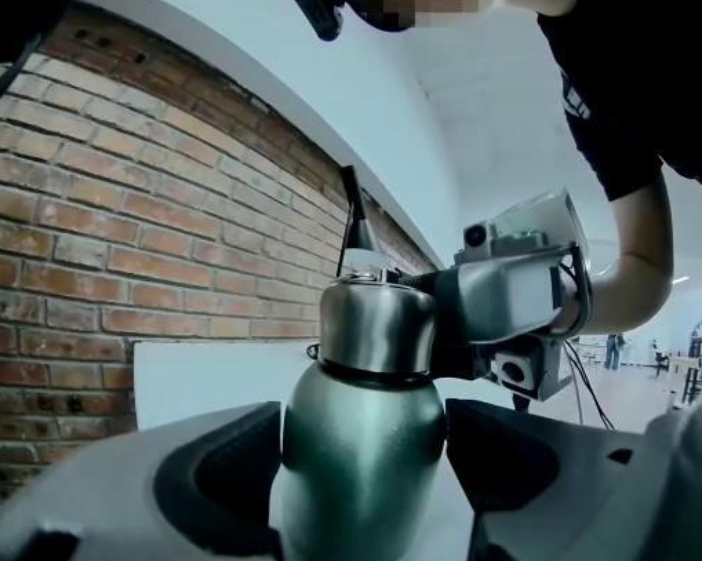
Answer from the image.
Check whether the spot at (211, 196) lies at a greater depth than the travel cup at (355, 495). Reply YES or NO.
YES
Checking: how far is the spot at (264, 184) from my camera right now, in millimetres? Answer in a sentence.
From where the picture was taken, the spot at (264, 184) is about 576 mm away.
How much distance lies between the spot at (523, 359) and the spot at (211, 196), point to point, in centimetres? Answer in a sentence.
The distance separating the spot at (523, 359) and the spot at (211, 196) is roughly 63.3 cm.
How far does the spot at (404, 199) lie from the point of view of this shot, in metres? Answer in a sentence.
The z-distance from the camera to the spot at (404, 199) is 1.064 m.
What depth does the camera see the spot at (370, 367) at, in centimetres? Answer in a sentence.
The camera sees the spot at (370, 367) at a depth of 7.8 cm.
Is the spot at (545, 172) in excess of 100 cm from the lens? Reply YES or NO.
YES
